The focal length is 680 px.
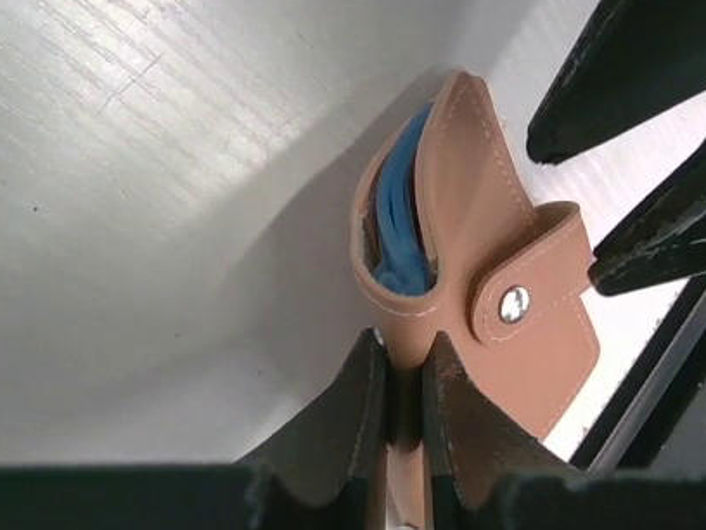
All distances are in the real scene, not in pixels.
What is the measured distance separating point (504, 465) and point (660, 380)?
0.17m

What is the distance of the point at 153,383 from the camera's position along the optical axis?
0.14m

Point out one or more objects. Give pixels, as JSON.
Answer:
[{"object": "card holder", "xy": [454, 241]}]

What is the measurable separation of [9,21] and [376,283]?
0.07 m

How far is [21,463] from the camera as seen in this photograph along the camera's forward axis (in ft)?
0.43

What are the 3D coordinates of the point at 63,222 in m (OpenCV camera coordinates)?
(-0.052, -0.008, 0.125)

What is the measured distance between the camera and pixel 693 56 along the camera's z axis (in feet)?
0.38

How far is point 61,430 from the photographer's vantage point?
134mm

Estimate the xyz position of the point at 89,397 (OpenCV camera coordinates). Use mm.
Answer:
(-51, 26, 135)

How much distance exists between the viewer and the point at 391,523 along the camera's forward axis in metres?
0.18

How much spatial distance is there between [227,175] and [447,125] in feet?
0.15

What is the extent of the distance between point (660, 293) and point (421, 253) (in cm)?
12.2

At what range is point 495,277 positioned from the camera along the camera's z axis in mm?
154

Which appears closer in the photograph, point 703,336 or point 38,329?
point 38,329

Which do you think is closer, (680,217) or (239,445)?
(680,217)

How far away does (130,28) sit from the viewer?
12.2 cm

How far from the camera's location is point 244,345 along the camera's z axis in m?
0.15

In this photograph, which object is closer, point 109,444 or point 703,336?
point 109,444
